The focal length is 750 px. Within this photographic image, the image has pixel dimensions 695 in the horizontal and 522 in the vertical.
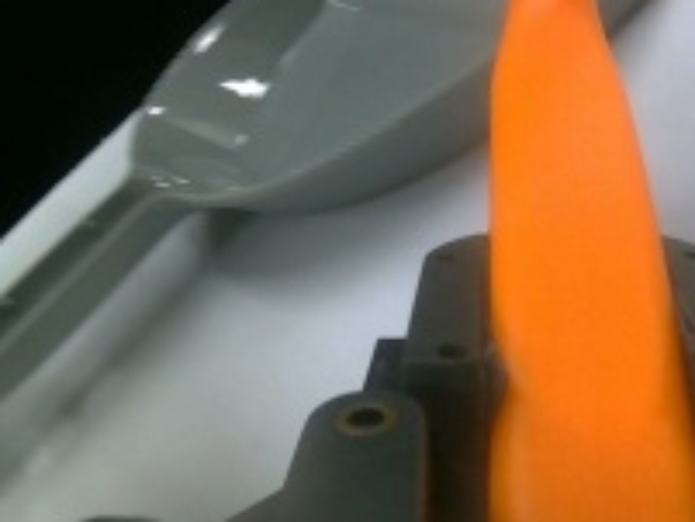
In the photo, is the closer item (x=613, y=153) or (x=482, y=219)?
(x=613, y=153)

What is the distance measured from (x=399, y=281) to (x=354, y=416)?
13.1 cm

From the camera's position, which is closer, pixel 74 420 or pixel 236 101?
pixel 74 420

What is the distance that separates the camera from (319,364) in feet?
0.663

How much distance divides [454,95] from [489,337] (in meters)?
0.124

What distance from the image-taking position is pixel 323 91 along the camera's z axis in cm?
29.3

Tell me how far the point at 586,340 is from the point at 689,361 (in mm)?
11

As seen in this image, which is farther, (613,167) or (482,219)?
(482,219)

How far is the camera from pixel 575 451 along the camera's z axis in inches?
2.72

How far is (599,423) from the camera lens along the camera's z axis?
0.230 feet

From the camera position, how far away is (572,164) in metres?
0.087

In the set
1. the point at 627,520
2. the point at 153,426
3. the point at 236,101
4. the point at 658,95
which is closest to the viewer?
the point at 627,520

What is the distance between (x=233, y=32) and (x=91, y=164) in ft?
0.405

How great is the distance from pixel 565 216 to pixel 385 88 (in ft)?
0.629

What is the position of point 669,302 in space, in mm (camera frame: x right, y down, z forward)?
(36, 5, 80)

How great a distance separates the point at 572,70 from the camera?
0.092 metres

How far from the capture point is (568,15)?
96 millimetres

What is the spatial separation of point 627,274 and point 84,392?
227mm

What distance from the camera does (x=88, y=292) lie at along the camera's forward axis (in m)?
0.241

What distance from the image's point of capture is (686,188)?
15.7 centimetres

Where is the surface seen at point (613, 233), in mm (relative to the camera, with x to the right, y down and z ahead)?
(30, -3, 82)

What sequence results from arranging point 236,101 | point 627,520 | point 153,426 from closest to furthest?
1. point 627,520
2. point 153,426
3. point 236,101

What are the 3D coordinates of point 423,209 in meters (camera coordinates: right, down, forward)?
(0.022, -0.015, 0.214)
